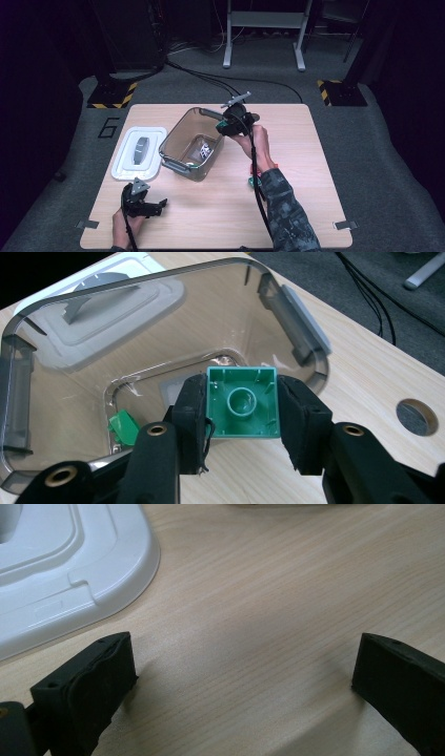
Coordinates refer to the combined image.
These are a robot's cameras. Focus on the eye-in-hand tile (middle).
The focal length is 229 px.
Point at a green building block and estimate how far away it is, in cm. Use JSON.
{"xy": [242, 404], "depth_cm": 9.9}
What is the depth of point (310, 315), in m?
0.211
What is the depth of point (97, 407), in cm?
29.0
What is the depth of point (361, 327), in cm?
35.6
